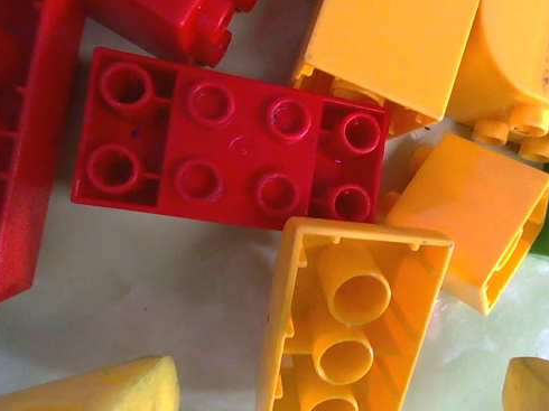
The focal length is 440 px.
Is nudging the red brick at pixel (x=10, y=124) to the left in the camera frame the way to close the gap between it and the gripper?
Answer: no
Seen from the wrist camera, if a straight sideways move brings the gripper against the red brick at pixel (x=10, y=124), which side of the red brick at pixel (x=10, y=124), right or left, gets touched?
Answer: right
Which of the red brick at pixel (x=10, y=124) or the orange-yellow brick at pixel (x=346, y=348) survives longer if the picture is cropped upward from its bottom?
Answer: the red brick
